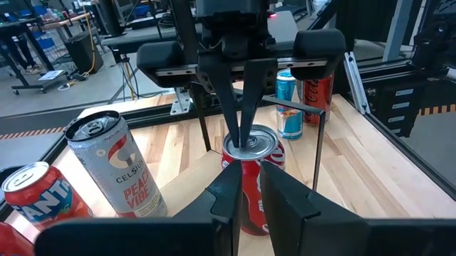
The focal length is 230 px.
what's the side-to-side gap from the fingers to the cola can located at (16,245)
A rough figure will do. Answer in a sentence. For the fingers to line up with the cola can located at (16,245), the hand should shift 19 cm to the left.
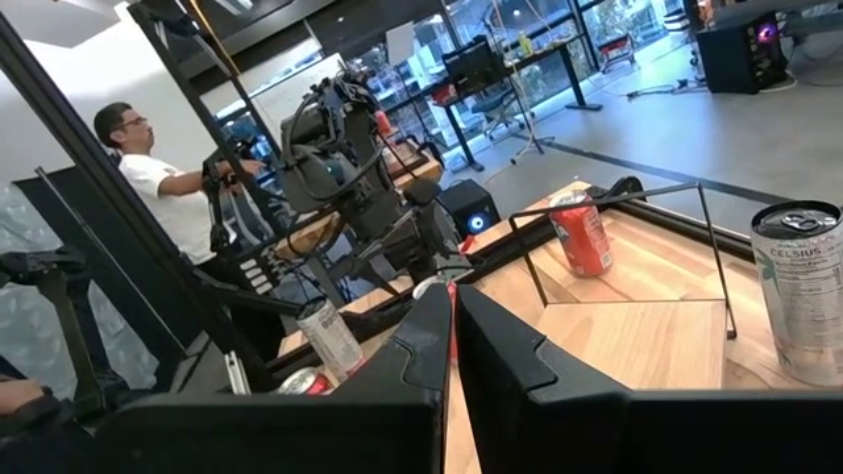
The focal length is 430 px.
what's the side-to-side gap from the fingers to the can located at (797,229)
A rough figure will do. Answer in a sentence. For the fingers to line up with the can located at (797,229), the hand should shift 26 cm to the right.
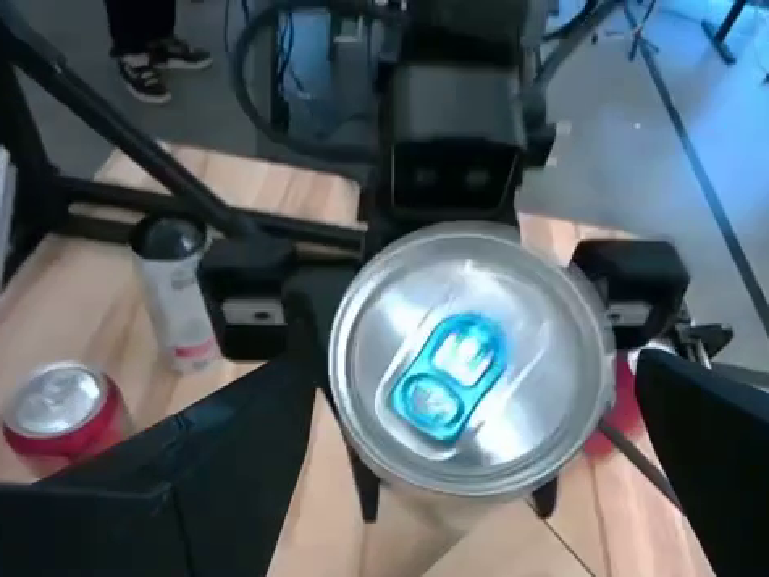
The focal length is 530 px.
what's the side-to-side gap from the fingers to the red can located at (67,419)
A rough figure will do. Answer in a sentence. For the fingers to line up with the red can located at (67,419), the hand should shift 24 cm to the left.
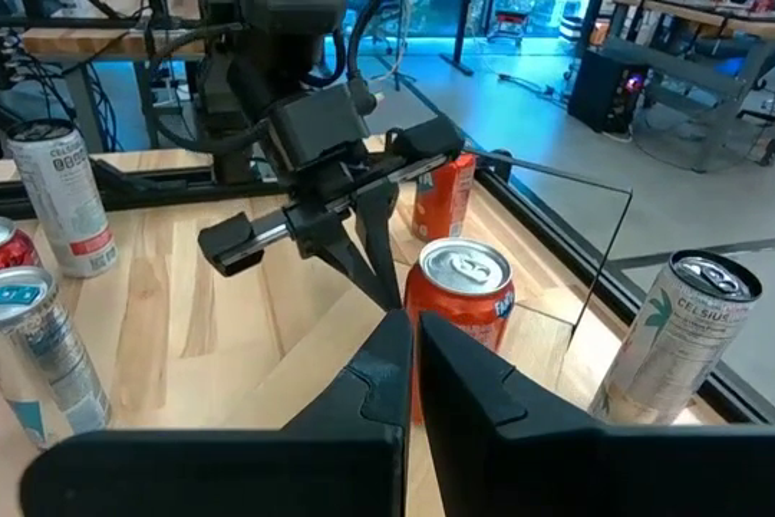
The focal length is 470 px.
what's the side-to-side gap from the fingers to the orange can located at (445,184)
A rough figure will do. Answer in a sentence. For the fingers to line up with the orange can located at (445,184), the hand should shift 7 cm to the right.
